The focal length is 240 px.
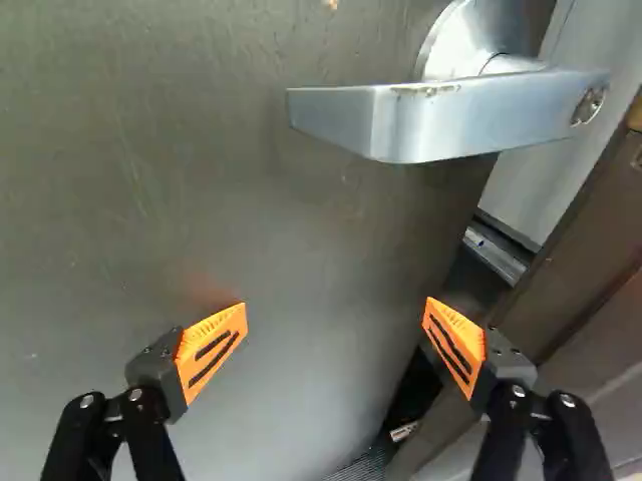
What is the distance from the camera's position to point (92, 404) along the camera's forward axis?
0.10 m

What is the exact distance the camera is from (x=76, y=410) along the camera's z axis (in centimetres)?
9.3

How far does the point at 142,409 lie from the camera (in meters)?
0.09

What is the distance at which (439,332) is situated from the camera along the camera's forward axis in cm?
15.6

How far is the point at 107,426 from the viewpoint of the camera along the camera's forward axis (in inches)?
3.81

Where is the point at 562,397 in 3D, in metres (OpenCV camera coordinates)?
(0.102, 0.064, 0.101)

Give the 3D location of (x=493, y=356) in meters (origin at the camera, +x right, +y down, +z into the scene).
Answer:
(0.081, 0.052, 0.118)

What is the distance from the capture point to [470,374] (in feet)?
0.40

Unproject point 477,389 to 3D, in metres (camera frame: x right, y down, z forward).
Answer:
(0.073, 0.068, 0.116)

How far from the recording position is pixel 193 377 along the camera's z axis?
125 mm

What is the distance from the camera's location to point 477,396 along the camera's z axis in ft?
0.38

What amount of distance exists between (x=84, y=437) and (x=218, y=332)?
71 mm

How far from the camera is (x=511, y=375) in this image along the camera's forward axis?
109mm
